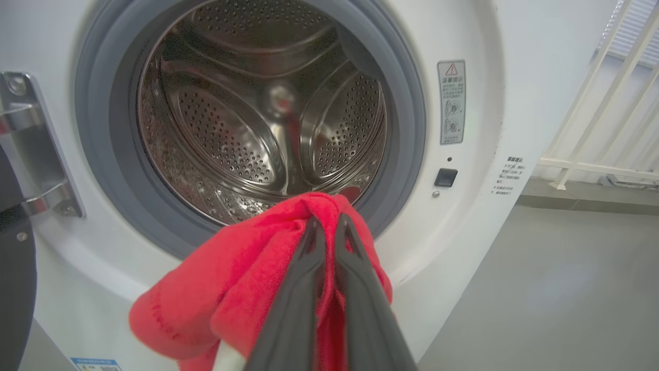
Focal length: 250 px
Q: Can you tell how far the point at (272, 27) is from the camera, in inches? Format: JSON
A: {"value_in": 17.9}
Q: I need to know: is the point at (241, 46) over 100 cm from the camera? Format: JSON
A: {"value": false}
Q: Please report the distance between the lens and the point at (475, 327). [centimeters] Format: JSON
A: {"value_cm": 60.3}
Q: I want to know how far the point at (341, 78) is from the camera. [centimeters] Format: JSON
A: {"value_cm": 51.2}
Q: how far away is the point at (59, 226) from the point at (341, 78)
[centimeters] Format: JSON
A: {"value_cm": 47.7}
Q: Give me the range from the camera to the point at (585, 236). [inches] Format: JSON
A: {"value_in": 40.1}
